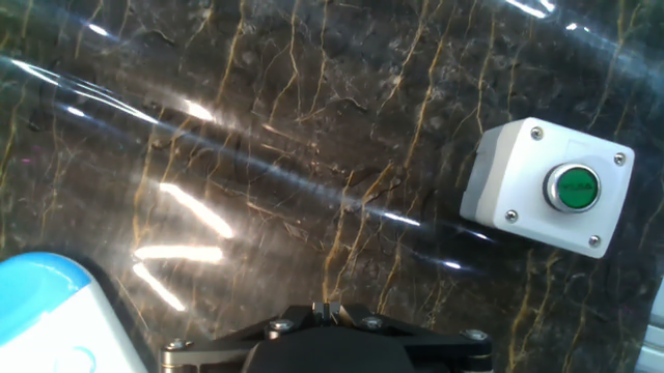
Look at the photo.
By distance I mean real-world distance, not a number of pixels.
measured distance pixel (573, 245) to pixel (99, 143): 13 inches
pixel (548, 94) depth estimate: 14 inches
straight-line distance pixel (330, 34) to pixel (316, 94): 2 inches
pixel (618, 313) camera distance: 14 inches
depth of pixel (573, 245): 11 inches
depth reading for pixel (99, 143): 13 inches
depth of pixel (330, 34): 14 inches
